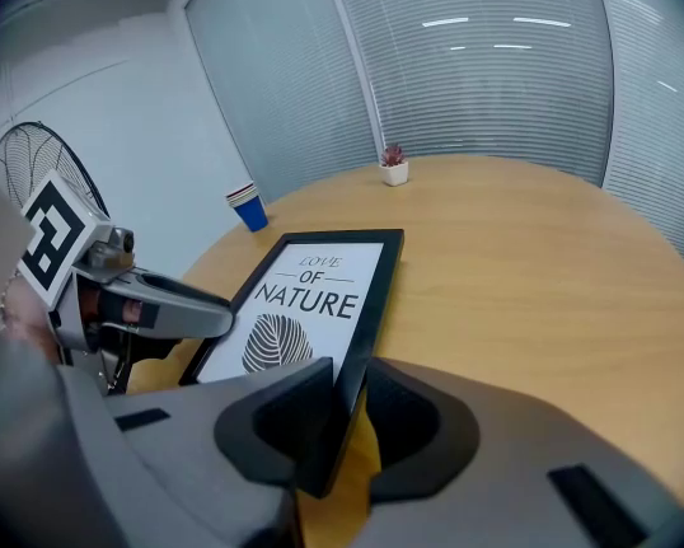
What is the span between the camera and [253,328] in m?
0.156

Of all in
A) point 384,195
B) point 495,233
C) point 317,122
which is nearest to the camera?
point 495,233

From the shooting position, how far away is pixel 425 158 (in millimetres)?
550

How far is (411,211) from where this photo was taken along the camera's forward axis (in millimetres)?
295

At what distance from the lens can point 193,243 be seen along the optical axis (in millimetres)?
1234

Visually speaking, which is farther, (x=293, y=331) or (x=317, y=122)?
(x=317, y=122)

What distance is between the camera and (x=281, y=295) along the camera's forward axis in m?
0.164

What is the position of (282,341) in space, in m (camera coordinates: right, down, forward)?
(-0.045, 0.052, 0.142)

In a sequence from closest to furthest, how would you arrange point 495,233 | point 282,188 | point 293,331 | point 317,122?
point 293,331, point 495,233, point 317,122, point 282,188

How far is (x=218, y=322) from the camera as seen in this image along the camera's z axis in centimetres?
14.8

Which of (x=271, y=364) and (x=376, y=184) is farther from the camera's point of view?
(x=376, y=184)

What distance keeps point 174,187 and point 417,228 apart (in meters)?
1.609

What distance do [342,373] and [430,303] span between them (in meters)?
0.099

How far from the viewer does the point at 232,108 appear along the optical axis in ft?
3.189

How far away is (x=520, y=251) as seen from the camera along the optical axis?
0.554ft

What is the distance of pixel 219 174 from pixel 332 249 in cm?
158.5

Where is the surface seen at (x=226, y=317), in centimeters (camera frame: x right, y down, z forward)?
(-10.1, 3.9, 15.5)

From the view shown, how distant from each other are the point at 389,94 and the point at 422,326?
986 millimetres

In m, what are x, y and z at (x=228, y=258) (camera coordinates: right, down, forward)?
(-0.236, -0.029, 0.367)

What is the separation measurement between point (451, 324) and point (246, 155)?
1667mm

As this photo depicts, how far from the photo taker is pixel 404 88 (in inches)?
23.39

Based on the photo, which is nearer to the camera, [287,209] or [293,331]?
[293,331]

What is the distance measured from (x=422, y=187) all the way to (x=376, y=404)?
0.398 metres
